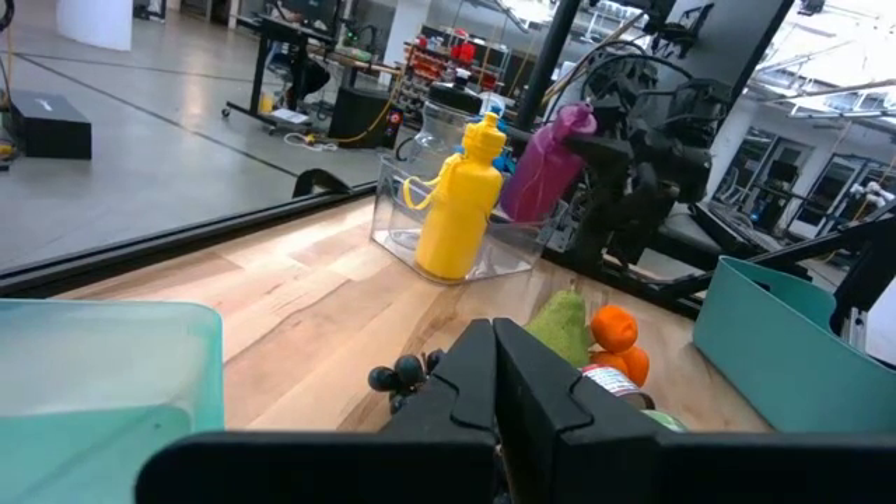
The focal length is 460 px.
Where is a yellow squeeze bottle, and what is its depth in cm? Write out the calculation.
Location: (465, 193)
Endpoints: (435, 276), (494, 115)
Apparent span = √((494 − 435)² + (276 − 115)²) = 171 px
Physical span ≈ 19.2 cm
Depth = focal length × physical span ÷ apparent span = 460 × 19.2 ÷ 171 = 51.6 cm
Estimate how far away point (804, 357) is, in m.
0.434
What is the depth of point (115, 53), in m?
4.285
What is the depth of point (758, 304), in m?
0.496
